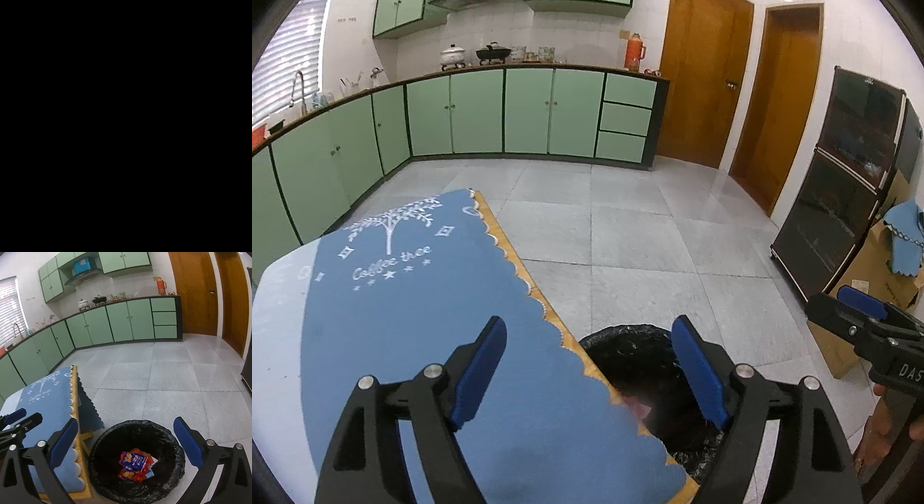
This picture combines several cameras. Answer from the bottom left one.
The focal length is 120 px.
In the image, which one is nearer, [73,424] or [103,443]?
[73,424]

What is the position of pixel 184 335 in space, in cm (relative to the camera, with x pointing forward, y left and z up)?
(200.1, -112.8, 83.5)

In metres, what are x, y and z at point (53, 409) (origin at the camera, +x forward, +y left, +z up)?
(0.326, 0.235, -0.099)

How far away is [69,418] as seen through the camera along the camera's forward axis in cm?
29.0

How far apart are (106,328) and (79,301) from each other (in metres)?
1.202

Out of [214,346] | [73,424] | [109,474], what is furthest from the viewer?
[214,346]

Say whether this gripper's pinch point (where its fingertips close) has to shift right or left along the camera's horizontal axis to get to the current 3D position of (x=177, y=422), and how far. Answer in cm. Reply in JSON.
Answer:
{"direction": "right", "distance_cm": 5.0}

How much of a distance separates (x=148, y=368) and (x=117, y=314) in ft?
3.628

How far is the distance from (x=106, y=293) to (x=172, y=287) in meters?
1.323

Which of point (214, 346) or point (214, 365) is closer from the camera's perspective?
point (214, 365)

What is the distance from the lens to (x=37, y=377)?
1.501 m

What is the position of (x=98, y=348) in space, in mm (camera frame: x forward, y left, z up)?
(2192, 522, 572)

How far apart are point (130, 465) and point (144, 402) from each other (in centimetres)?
55.6

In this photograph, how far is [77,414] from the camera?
1.053 ft

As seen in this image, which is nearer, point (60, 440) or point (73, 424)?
point (60, 440)

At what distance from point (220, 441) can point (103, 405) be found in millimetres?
974

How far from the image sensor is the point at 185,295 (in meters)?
1.660

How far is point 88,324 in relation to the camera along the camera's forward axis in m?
1.992

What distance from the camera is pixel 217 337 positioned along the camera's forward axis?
1.833 metres

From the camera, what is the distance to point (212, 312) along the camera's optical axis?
164.7 cm

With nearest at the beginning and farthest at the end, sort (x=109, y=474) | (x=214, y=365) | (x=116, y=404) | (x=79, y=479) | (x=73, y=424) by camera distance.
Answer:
(x=73, y=424) → (x=79, y=479) → (x=109, y=474) → (x=116, y=404) → (x=214, y=365)

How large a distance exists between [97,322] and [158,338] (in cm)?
110.8

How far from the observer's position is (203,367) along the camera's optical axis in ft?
3.765

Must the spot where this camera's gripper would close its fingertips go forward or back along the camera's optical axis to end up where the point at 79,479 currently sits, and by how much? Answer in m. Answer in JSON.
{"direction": "forward", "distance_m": 0.023}

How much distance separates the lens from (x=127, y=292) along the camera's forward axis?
1.918 meters

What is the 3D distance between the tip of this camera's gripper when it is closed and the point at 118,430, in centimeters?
38.1

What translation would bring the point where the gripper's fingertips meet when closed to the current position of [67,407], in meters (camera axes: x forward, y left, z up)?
(0.199, 0.181, -0.046)
